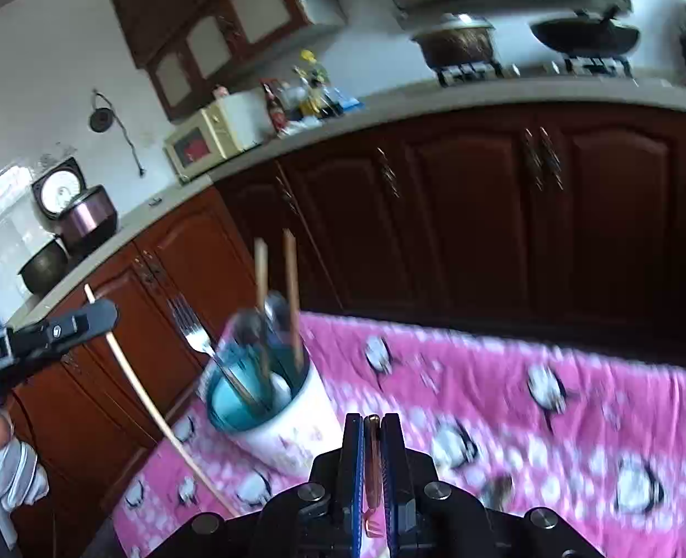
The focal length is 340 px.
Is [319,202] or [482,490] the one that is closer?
[482,490]

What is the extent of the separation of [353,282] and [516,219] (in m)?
0.654

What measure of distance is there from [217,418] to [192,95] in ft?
5.728

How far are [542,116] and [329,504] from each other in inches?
32.94

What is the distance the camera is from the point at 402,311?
1.244 metres

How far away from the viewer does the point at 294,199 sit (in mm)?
1185

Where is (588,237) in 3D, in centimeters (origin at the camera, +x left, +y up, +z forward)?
(-62.0, 13.5, 70.7)

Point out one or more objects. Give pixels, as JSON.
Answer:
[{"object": "white cup", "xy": [273, 405]}, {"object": "thin reddish-brown utensil handle", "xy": [373, 476]}, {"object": "fork", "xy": [195, 333]}]

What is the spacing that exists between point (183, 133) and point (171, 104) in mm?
316

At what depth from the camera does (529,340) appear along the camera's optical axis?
997 millimetres

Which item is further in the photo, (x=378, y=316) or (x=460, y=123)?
(x=378, y=316)

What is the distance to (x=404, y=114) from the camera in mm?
792

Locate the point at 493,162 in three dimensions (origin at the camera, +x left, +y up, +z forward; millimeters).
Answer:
(-365, 304, 759)

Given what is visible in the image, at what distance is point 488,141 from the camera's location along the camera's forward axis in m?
0.734

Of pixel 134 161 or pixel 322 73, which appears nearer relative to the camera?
pixel 322 73

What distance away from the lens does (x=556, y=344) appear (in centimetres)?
94.2

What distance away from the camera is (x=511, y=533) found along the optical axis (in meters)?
0.054

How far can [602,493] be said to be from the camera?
0.600 ft
